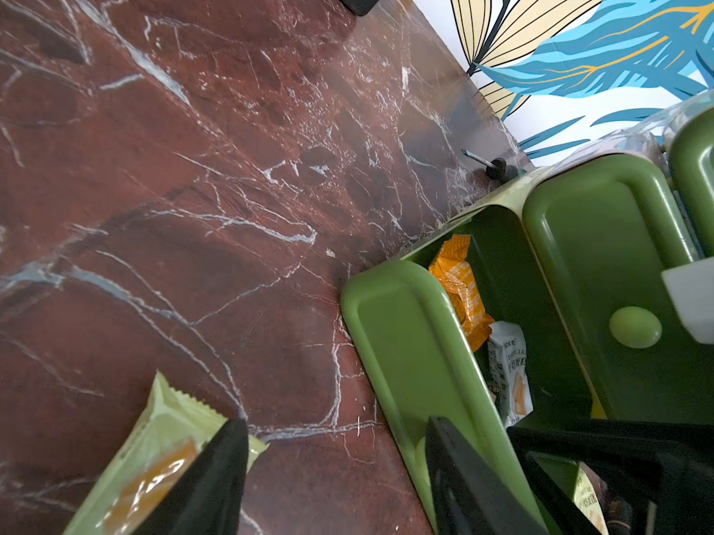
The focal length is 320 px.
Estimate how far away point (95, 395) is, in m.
0.115
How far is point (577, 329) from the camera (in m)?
0.229
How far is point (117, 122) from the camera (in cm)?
14.5
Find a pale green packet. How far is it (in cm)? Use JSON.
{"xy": [175, 419], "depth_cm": 11.2}
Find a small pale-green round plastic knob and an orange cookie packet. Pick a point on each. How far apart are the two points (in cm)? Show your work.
Small pale-green round plastic knob: at (635, 327), depth: about 19.7 cm
Orange cookie packet: at (450, 268), depth: about 24.3 cm
Difference in the image plane: about 10.4 cm
Depth difference = 24.3 - 19.7 = 4.6 cm
Straight-line distance = sqrt(difference in the image plane^2 + depth difference^2) = sqrt(10.4^2 + 4.6^2) = 11.4 cm
